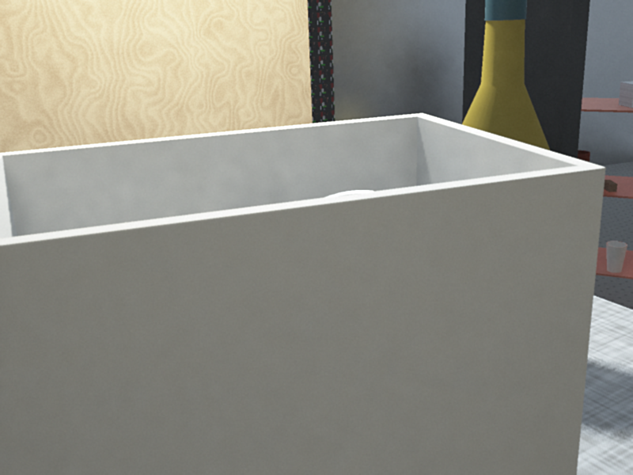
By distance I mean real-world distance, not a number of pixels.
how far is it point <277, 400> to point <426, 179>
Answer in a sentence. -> My estimate is 245 mm.
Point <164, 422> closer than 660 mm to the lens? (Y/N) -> Y
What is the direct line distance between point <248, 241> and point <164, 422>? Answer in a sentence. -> I get 89 mm.
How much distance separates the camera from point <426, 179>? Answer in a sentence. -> It's 514 mm away.
